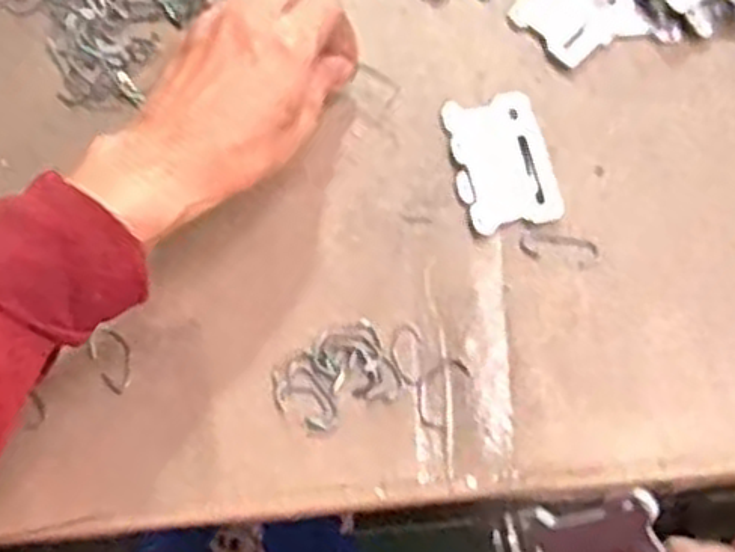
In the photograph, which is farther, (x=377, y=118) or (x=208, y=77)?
(x=377, y=118)

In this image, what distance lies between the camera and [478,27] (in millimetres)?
505

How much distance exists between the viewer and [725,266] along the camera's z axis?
46.7cm

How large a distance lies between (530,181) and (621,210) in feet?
0.151

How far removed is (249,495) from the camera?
17.49 inches

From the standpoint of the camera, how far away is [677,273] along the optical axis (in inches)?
18.31

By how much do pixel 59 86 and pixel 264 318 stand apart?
6.26 inches

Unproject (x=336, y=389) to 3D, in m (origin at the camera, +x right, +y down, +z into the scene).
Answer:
(-0.014, 0.052, 0.455)

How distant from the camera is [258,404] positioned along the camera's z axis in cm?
45.6

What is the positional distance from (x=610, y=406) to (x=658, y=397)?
0.076ft

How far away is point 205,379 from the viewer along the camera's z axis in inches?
18.15

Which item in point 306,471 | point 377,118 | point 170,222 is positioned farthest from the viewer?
point 377,118

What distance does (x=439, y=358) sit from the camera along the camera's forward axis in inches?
18.01

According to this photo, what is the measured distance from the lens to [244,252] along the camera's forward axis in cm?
47.8

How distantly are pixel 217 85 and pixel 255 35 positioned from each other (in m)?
0.027

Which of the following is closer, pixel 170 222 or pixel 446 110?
pixel 170 222

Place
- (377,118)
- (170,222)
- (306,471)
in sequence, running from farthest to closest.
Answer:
1. (377,118)
2. (306,471)
3. (170,222)

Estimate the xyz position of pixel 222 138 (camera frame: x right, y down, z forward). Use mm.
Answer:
(-60, -57, 409)

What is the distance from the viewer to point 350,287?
0.469 metres

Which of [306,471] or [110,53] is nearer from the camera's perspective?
[306,471]

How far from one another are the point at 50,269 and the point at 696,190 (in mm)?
299

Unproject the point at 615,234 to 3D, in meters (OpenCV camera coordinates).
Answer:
(0.119, -0.020, 0.471)

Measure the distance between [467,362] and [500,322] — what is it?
25 millimetres
